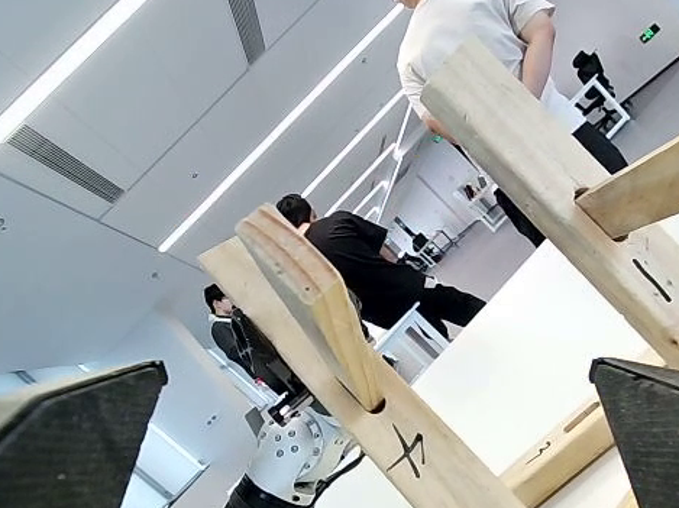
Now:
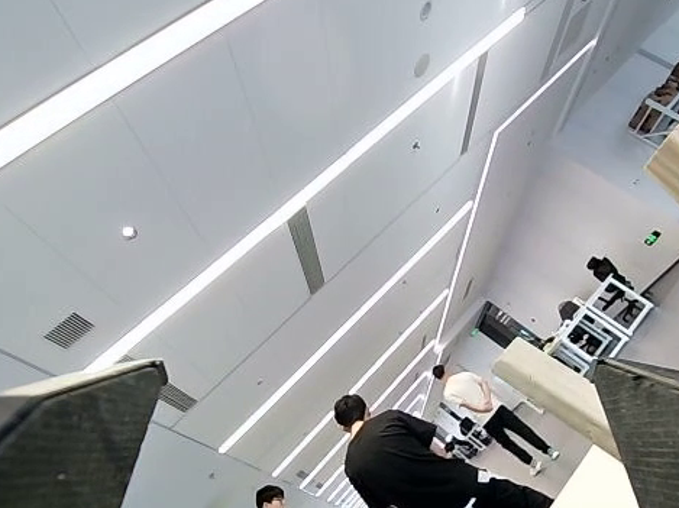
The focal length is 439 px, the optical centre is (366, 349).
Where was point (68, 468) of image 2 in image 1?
on the gripper
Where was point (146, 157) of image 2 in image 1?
out of view
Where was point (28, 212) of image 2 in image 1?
out of view
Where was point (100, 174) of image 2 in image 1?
out of view
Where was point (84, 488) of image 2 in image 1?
on the gripper
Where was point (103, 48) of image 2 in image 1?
out of view
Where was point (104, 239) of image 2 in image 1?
out of view
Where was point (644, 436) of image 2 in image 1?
on the gripper
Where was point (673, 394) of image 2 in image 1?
on the gripper
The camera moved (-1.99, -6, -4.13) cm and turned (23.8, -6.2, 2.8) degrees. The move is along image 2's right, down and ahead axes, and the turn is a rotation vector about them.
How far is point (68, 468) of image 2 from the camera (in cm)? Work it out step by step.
In image 1: it moves with the camera, so can't triangulate
Depth by eye ~ 6.7 cm
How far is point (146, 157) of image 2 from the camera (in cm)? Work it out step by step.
In image 1: out of view, so can't triangulate
Depth by eye ~ 181.1 cm
